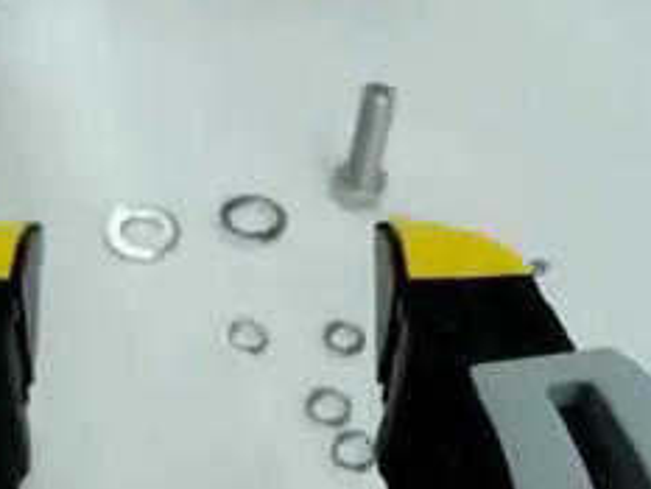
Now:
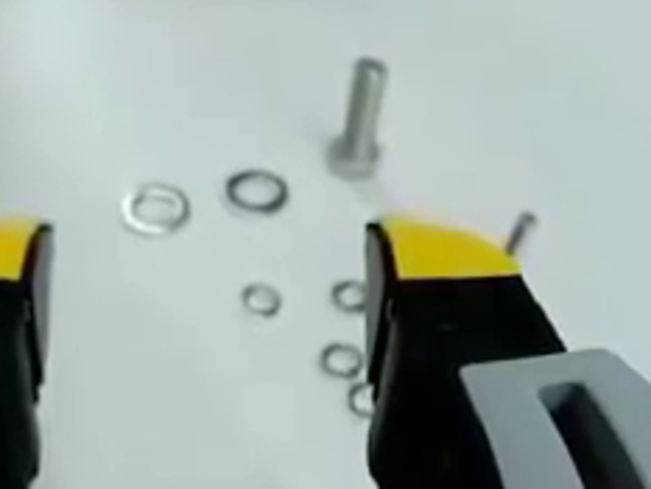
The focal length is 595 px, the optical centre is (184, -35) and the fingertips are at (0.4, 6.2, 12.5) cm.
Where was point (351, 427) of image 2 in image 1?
[334, 477]
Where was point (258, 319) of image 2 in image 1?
[245, 356]
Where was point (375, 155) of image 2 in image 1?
[381, 183]
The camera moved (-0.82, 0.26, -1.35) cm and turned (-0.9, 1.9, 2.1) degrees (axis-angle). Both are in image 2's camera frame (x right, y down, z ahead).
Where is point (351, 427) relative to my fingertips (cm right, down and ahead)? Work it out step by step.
Same point in image 1: (334, 477)
Lens distortion: too large to triangulate
Estimated depth: about 16.6 cm
Right of the camera: about 6.2 cm
Down from the camera: about 17.3 cm
Offset = (right, down, depth) - fingertips = (6.2, 17.3, 16.6) - (0.4, 6.2, 12.5) = (5.8, 11.1, 4.1) cm
Between the fingers? no
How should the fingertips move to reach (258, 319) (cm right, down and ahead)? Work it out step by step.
Same point in image 1: (245, 356)
Lens distortion: too large to triangulate
Estimated depth: about 22.0 cm
Right of the camera: about 3.1 cm
Down from the camera: about 15.1 cm
Offset = (right, down, depth) - fingertips = (3.1, 15.1, 22.0) - (0.4, 6.2, 12.5) = (2.7, 8.9, 9.5) cm
Between the fingers? no
